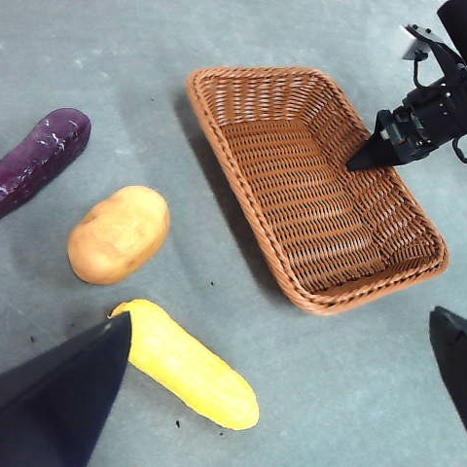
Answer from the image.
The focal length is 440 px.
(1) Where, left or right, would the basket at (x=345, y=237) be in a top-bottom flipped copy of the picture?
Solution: Right.
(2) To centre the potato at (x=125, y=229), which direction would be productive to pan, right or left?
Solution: Left.
